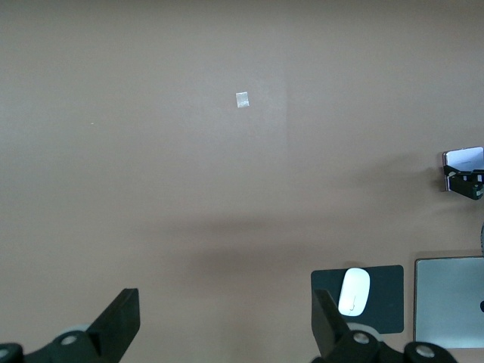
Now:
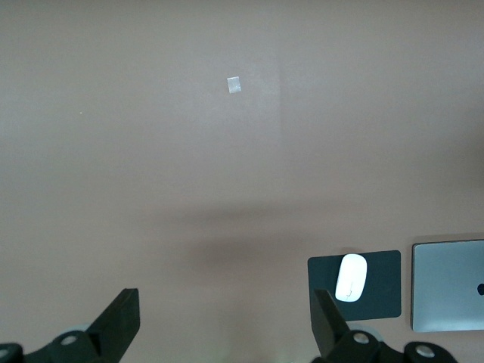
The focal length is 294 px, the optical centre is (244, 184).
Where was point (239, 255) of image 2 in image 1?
[243, 267]
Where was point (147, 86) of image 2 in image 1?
[157, 99]
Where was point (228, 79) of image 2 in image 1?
[237, 94]
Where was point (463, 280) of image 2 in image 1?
[465, 296]
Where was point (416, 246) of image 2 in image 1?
[418, 262]
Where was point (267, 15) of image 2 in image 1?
[276, 34]
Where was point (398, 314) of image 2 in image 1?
[401, 330]
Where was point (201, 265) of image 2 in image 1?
[205, 276]
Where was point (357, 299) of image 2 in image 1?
[360, 313]
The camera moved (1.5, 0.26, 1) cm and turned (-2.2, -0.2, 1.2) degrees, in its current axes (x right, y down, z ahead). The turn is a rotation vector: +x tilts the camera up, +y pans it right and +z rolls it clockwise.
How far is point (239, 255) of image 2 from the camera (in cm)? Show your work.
Match in image 1: (243, 267)
Lens distortion: small
With the camera's turn undone = (243, 267) rotated by (2.2, 0.2, -1.2) degrees = (246, 255)
Parallax in x = 246 − 239 = 7 px, too small to triangulate
Depth by eye ≈ 65.0 cm
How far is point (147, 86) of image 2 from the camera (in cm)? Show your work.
Match in image 1: (157, 99)
Lens distortion: small
With the camera's turn undone = (157, 99) rotated by (2.2, 0.2, -1.2) degrees = (155, 89)
Parallax in x = 155 − 147 = 8 px, too small to triangulate
Depth by eye ≈ 59.6 cm
